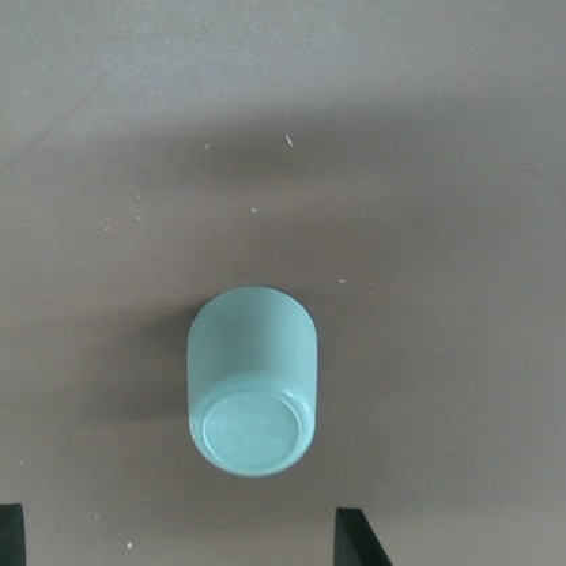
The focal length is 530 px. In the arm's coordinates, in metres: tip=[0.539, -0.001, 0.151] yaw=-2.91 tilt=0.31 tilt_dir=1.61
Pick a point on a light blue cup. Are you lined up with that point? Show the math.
Light blue cup: at (251, 361)
Going straight down, the gripper lands at: (202, 399)
Offset right in the image ≈ 0.021 m
Offset up in the image ≈ 0.011 m
Image right, in the arm's axes = (cos(yaw), sin(yaw)) = (cos(-2.91), sin(-2.91)) = (-0.973, -0.230)
Image up, in the arm's axes = (-sin(yaw), cos(yaw)) = (0.230, -0.973)
Move = offset right × image right + offset up × image up = 0.021 × (-0.973, -0.230) + 0.011 × (0.230, -0.973) = (-0.018, -0.016) m
Goal = tip + move = (0.539, -0.001) + (-0.018, -0.016) = (0.521, -0.017) m
Distance to move = √((-0.018)² + (-0.016)²) = 0.024 m
Lined up (within 0.02 m)? 0.024 ≥ 0.02, so no
